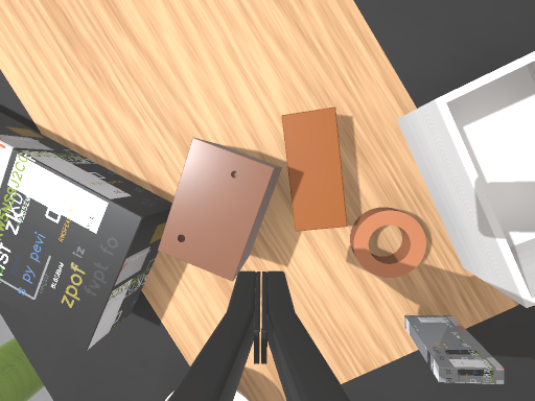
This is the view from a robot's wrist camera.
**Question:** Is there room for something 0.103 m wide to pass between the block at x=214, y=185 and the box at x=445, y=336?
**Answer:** yes

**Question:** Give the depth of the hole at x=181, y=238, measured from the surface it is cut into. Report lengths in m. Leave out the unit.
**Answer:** 0.006

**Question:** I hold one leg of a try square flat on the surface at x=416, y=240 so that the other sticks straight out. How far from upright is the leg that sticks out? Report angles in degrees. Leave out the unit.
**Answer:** 1

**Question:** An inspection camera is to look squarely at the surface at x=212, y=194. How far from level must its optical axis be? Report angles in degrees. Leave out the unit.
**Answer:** 90

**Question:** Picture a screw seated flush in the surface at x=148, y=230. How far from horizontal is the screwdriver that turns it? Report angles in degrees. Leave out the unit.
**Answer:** 0

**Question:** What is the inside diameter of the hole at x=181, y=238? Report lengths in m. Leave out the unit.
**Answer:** 0.006

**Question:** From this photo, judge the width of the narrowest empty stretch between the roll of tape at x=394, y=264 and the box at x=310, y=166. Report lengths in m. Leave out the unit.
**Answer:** 0.010

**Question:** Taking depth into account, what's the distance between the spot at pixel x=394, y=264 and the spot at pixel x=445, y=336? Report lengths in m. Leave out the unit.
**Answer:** 0.063

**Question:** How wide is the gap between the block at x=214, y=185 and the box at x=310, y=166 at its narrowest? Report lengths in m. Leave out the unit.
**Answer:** 0.006

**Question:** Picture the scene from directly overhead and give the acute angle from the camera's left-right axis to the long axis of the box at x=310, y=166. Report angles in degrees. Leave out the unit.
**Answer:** 83

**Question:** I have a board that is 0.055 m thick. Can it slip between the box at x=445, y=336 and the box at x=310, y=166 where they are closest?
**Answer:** yes

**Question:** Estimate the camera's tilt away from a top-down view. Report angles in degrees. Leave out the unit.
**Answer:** 10

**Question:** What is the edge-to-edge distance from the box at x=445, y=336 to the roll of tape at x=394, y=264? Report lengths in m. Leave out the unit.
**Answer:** 0.044

